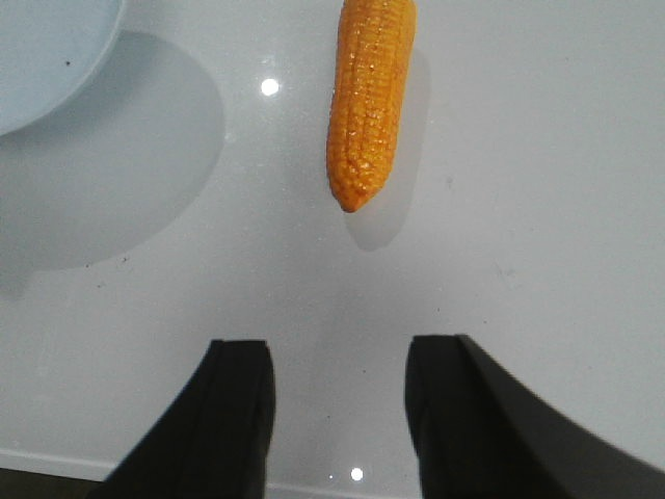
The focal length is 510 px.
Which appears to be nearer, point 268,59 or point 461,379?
point 461,379

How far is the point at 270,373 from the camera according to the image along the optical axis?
0.11 m

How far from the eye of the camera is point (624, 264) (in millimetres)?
282

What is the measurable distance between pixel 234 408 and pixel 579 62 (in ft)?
1.03

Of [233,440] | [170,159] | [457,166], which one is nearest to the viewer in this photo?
[233,440]

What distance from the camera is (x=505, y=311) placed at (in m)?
0.28

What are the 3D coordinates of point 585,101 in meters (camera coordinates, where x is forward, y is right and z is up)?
(0.308, 0.153, 0.081)

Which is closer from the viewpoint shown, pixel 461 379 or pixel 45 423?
pixel 461 379

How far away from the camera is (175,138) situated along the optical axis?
1.080ft

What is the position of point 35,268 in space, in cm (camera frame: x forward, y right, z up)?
(31.6, -18.0, -1.9)

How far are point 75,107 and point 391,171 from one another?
0.700 feet

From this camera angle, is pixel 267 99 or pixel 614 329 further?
pixel 267 99

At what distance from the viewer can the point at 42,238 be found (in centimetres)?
32.1

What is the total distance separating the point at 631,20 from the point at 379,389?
27.1 centimetres

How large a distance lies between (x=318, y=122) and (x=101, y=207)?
5.75 inches

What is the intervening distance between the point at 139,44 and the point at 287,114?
0.383 ft

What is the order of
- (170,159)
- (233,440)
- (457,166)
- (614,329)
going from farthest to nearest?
(170,159) > (457,166) > (614,329) > (233,440)

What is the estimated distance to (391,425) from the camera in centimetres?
27.4

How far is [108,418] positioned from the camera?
0.29 m

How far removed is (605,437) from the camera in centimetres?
26.3

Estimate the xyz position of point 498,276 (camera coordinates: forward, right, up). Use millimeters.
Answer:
(288, 95, -22)

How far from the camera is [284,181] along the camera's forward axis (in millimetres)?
315

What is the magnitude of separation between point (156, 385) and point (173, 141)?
0.490 feet
